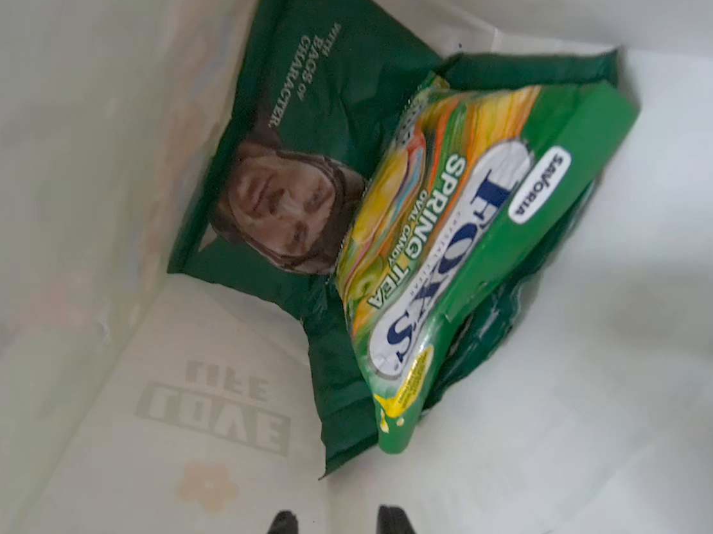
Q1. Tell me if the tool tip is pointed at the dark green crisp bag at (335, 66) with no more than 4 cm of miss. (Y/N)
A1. N

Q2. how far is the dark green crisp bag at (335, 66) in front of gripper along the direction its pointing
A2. 20.7 cm

